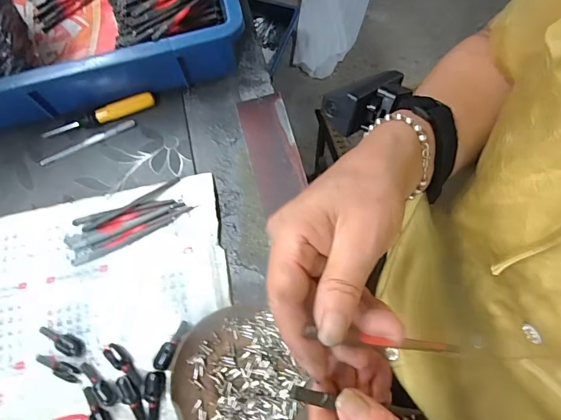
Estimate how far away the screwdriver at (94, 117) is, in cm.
42.5
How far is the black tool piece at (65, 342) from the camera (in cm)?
35.0
